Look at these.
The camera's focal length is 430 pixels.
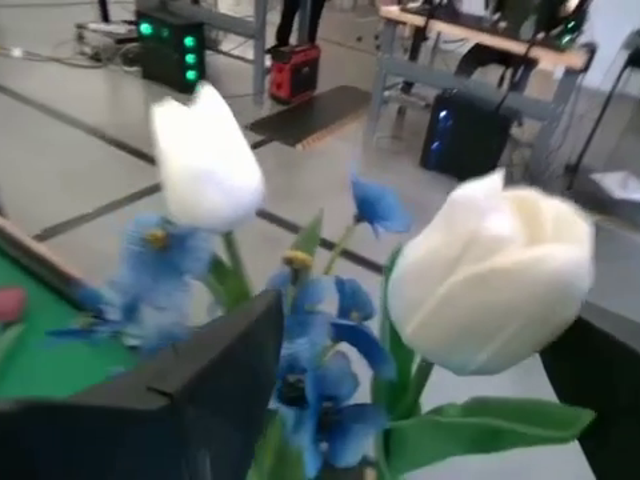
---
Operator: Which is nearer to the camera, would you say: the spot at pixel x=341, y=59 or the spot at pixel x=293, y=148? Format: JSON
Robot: {"result": "spot at pixel x=293, y=148"}
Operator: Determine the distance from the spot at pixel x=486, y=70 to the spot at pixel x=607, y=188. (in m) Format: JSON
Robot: {"result_m": 1.08}
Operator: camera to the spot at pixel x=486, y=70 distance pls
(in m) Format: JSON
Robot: {"result_m": 2.70}
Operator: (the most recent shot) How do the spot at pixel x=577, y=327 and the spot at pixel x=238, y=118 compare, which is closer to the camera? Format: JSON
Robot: {"result": "spot at pixel x=577, y=327"}
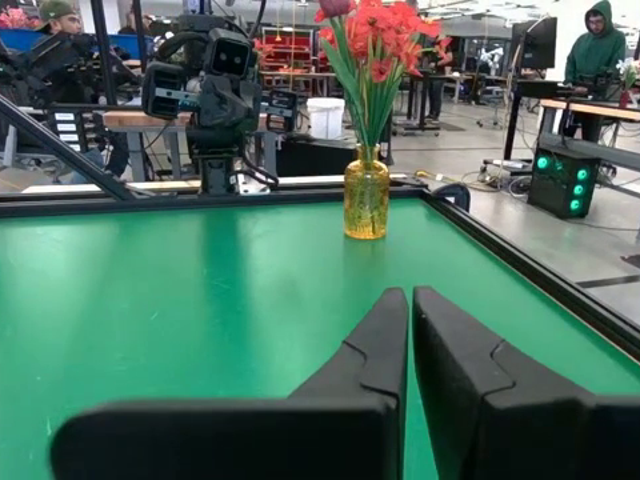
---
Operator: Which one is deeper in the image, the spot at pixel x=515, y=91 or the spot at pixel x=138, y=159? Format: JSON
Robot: {"result": "spot at pixel x=515, y=91"}
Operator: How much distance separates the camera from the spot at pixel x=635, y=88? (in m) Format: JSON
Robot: {"result_m": 3.07}
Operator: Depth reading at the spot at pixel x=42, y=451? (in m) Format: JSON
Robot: {"result_m": 0.29}
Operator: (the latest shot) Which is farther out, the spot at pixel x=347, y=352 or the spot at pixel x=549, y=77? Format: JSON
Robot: {"result": "spot at pixel x=549, y=77"}
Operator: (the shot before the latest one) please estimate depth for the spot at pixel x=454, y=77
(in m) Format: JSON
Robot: {"result_m": 2.62}
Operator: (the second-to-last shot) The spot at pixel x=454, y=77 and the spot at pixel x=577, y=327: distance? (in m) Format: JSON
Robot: {"result_m": 2.85}
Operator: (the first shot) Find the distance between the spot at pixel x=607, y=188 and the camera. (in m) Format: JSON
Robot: {"result_m": 2.56}
